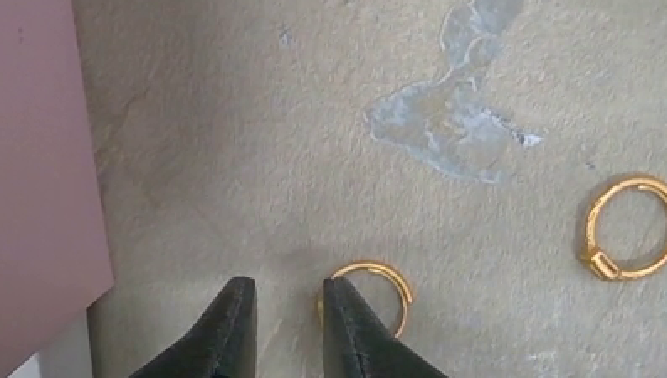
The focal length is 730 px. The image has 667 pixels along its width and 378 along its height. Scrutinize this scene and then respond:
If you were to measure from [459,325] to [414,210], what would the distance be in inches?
1.12

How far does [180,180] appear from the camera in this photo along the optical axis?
16.4 cm

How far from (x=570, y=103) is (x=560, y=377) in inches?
2.45

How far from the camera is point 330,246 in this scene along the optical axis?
0.543 ft

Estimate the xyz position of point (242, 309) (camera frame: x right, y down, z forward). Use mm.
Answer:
(-15, 20, 122)

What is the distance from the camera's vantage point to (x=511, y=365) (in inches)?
6.64

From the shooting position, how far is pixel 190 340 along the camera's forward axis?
10.6 cm

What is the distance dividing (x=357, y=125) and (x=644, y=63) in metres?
0.06

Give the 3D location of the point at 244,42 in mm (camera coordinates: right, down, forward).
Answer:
(-20, -32, 160)

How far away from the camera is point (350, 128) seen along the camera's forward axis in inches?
6.39

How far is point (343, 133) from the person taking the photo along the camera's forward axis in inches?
6.39

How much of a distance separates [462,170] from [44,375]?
97mm

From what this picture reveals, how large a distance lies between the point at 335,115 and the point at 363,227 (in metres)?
0.03

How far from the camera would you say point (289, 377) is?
0.556ft

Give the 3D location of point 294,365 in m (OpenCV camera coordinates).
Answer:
(-0.009, 0.041, 0.169)

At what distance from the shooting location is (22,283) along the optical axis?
11.7 cm

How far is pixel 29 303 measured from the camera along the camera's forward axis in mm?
119

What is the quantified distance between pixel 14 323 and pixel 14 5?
0.181 ft
